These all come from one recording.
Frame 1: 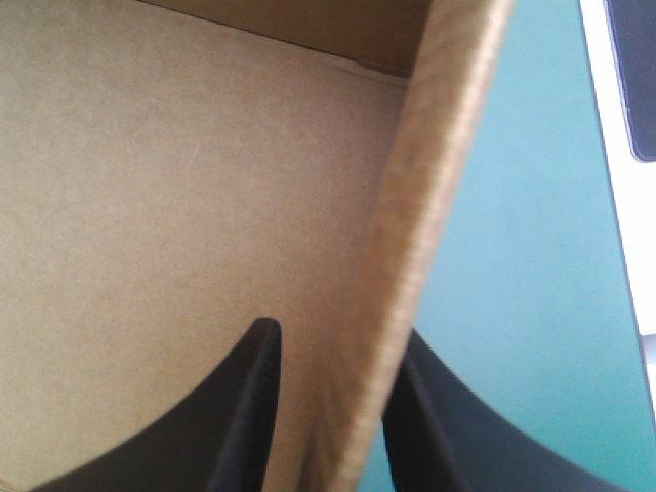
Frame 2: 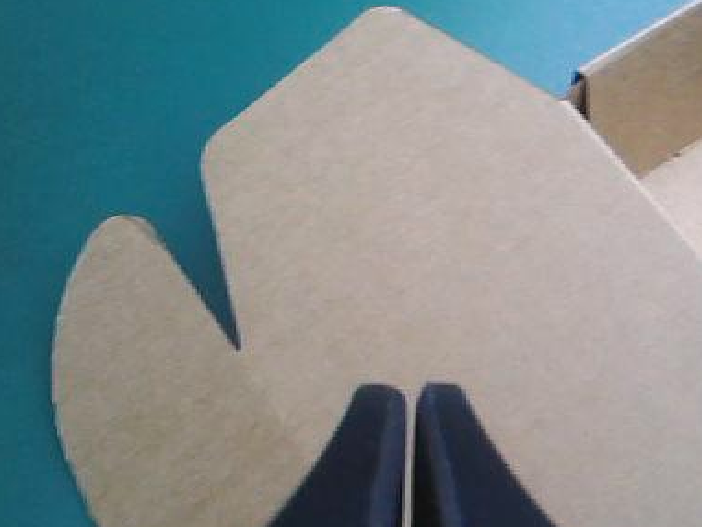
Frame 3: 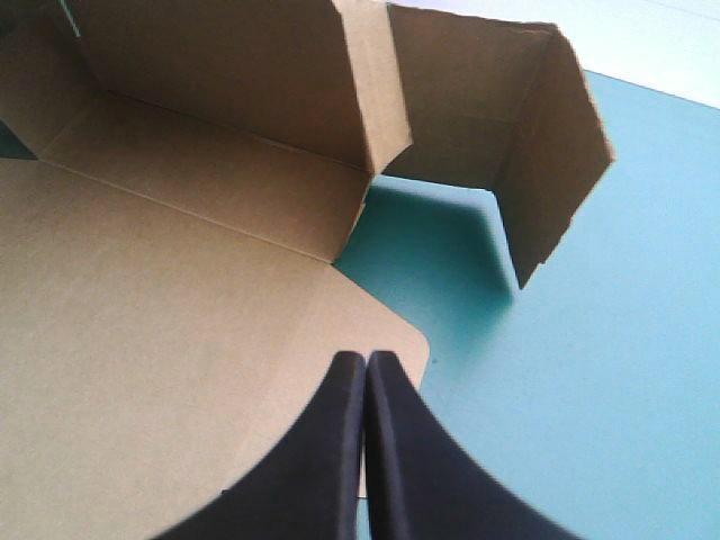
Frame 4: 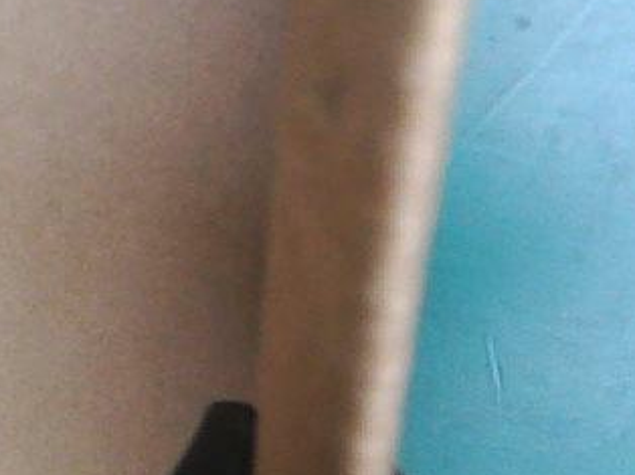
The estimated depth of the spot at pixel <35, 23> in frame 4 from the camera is 16 cm.
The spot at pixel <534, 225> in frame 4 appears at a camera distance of 16 cm.
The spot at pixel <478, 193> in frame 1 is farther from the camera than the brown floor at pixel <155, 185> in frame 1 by 7 cm.
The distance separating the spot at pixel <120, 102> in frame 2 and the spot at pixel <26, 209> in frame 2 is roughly 8 cm.
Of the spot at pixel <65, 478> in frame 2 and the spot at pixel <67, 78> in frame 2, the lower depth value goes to the spot at pixel <65, 478> in frame 2.
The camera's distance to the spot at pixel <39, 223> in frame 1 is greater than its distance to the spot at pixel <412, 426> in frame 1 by 8 cm.
